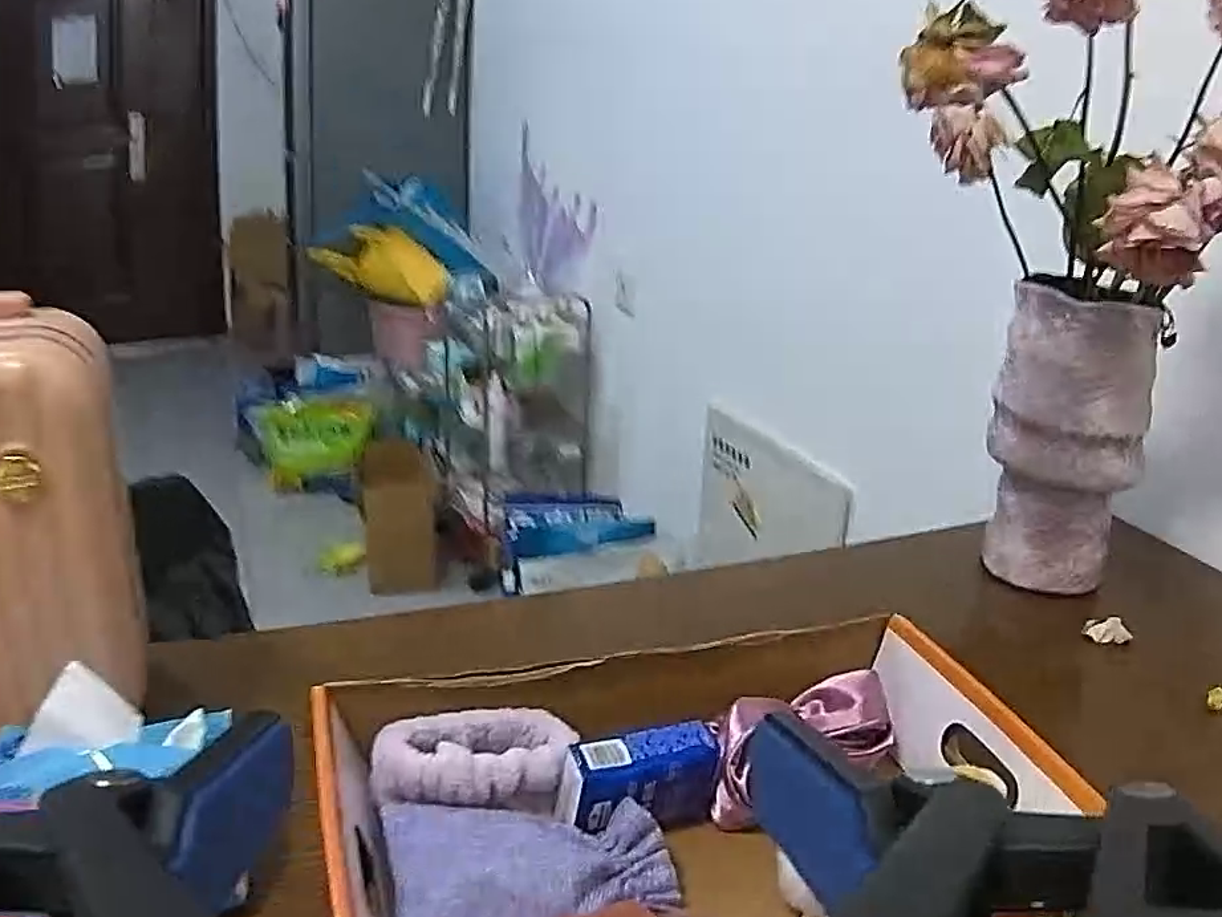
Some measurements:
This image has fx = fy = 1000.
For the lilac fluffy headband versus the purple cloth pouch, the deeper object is the lilac fluffy headband.
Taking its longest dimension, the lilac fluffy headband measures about 93 mm.
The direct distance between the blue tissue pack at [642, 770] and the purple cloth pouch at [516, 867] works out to 79 mm.
